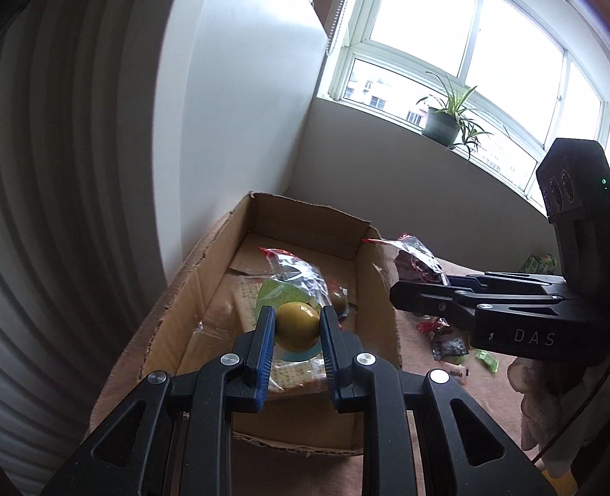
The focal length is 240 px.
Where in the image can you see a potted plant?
(445, 122)

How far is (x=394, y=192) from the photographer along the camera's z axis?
0.759m

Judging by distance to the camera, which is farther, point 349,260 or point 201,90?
point 349,260

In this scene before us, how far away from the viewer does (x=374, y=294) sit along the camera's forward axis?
24.1 centimetres

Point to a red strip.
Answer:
[271,252]

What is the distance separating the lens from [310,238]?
32.1 cm

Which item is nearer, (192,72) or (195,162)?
(192,72)

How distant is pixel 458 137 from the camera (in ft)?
2.207

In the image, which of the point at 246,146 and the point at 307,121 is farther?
the point at 307,121

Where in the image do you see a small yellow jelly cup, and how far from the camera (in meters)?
(296, 328), 0.112 meters

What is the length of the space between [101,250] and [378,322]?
0.306 m

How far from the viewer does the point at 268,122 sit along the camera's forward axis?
36.7 cm

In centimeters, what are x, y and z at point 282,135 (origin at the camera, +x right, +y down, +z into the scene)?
(-4.8, -24.7, 49.6)

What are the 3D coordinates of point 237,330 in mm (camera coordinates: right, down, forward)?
(-62, 76, 210)

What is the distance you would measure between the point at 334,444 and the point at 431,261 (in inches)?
6.20

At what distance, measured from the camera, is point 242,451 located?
0.415ft

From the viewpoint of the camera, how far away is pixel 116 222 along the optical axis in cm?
17.2

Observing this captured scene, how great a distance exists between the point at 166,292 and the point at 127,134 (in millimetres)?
144

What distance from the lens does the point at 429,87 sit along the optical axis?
1100 mm

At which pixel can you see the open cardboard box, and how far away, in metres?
[172, 304], 0.147 metres

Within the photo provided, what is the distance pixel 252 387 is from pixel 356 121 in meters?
0.754
